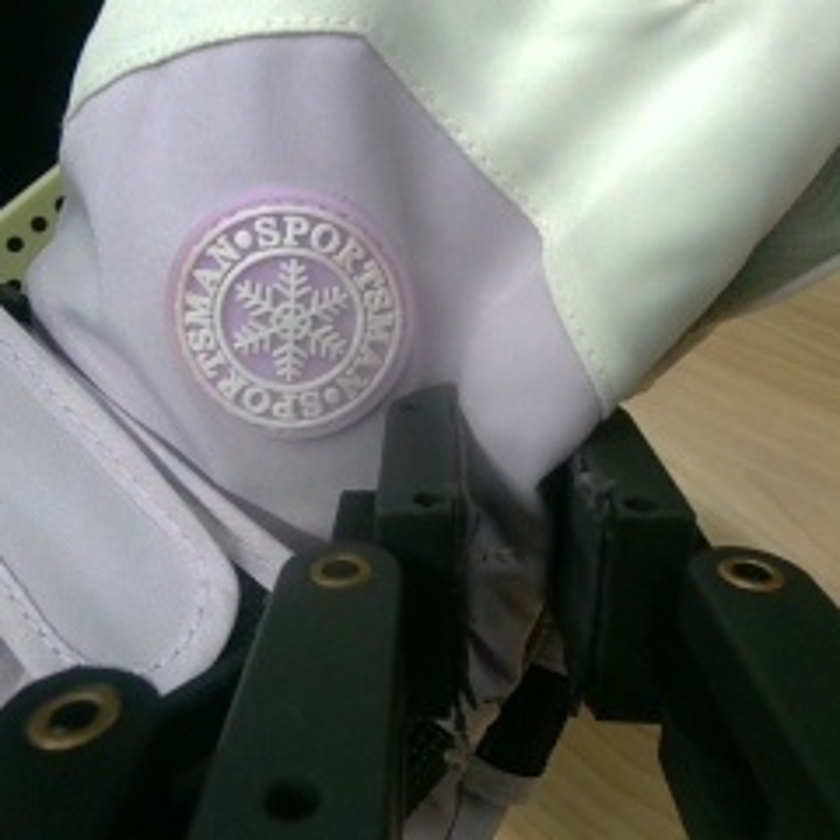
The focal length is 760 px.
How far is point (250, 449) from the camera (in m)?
0.086
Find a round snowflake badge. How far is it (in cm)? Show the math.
Location: (288, 313)
Edges: (176, 320), (404, 320)
Size in the image = 404 - 176 = 228 px
True size: about 2.5 cm
Depth = focal length * true size / size in the image = 760 * 2.5 / 228 = 8.3 cm
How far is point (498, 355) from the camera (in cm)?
8.4
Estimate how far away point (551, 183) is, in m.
0.080
